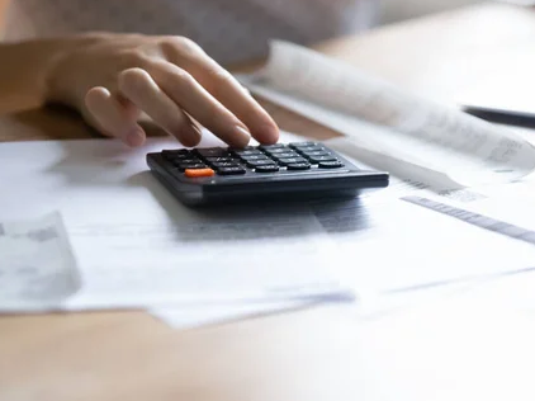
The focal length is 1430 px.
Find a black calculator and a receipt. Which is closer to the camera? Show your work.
Black calculator: pixel (259, 174), depth ≈ 76.8 cm
Receipt: pixel (393, 122), depth ≈ 96.4 cm
Depths: 76.8 < 96.4
Closer: black calculator
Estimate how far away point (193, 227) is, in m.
0.738
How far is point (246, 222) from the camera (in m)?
0.747
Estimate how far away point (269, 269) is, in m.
0.695
